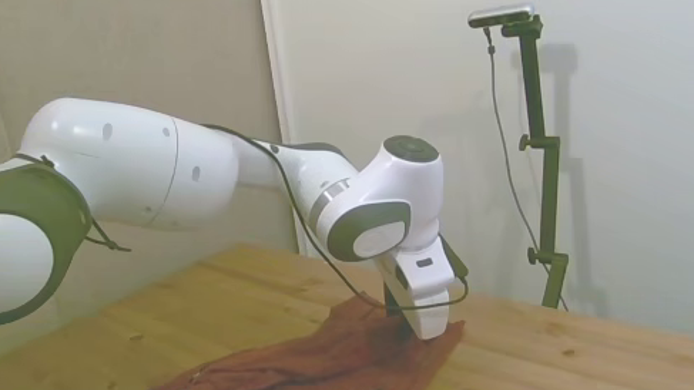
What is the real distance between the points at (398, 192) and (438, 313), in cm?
18.1
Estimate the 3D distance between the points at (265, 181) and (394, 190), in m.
0.16
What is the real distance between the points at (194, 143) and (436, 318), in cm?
40.4
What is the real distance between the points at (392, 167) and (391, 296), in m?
0.28
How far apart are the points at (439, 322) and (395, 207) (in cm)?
18.5
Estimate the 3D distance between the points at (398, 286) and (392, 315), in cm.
11.7
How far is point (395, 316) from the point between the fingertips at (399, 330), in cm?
2.3
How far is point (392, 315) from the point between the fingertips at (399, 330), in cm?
2.7
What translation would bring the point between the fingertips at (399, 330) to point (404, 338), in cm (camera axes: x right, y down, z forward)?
0.1, 0.1, -3.7
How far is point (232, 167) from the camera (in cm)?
53.0
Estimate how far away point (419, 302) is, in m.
0.71
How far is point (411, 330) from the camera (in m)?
0.84
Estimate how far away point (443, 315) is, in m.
0.73
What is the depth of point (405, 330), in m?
0.83
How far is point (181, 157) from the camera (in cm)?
49.1
